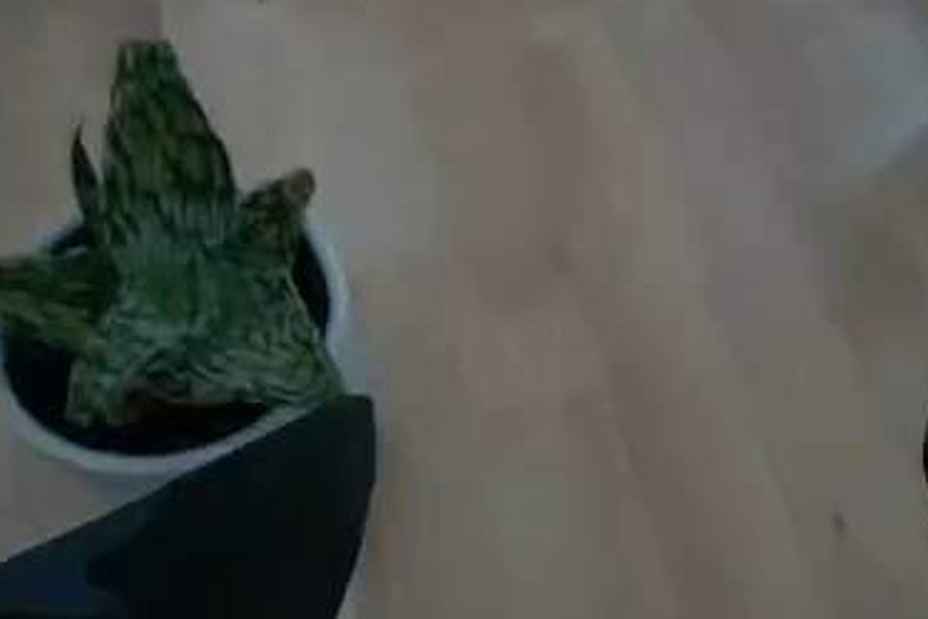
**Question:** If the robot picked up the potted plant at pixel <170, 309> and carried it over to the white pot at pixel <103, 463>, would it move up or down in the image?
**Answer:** down

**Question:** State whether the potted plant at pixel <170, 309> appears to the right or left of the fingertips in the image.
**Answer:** left

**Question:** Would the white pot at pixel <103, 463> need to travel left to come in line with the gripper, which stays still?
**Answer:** no

